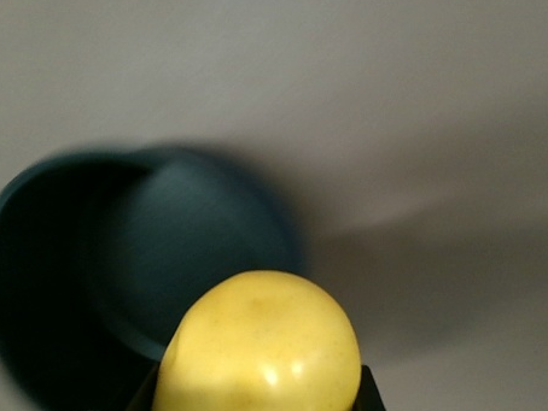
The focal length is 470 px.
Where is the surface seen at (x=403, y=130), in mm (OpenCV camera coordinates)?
(74, -43, 267)

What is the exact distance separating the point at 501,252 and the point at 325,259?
0.342ft

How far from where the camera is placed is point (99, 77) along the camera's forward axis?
294 mm

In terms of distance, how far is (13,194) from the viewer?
22.5 centimetres

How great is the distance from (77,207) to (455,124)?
0.23 metres

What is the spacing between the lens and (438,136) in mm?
264

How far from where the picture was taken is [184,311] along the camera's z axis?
303 mm

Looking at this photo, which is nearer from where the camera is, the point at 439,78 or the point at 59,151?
the point at 439,78

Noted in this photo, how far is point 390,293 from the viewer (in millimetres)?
289

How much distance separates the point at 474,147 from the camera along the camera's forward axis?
0.26 meters

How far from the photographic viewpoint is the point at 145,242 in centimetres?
30.0

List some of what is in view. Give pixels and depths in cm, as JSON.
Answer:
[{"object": "yellow potato", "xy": [254, 404], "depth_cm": 13.5}]

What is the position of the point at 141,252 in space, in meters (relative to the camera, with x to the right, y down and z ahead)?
(-0.085, 0.030, 0.301)

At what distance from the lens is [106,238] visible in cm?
30.4

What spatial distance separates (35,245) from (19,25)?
14.0cm

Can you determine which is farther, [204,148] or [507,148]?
[204,148]

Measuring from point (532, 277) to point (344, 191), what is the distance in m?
0.12
